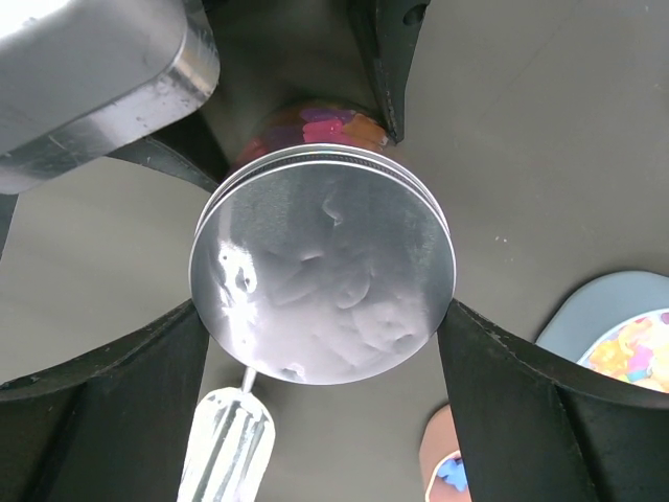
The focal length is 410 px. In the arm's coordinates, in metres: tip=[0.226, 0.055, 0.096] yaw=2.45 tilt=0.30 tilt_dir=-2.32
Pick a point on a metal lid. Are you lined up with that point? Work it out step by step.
Metal lid: at (324, 261)
Spot straight below the gripper: (324, 310)
Offset right in the image ≈ 0.000 m
Offset up in the image ≈ 0.031 m
Image right, in the arm's axes = (cos(yaw), sin(yaw)) = (cos(2.45), sin(2.45)) = (-0.770, 0.638)
Image up, in the arm's axes = (-sin(yaw), cos(yaw)) = (-0.638, -0.770)
Move = offset right × image right + offset up × image up = 0.000 × (-0.770, 0.638) + 0.031 × (-0.638, -0.770) = (-0.020, -0.024) m
New position = tip + move = (0.226, 0.055) + (-0.020, -0.024) = (0.206, 0.031) m
Distance to move = √((-0.020)² + (-0.024)²) = 0.031 m
Lined up (within 0.02 m)? 0.031 ≥ 0.02, so no
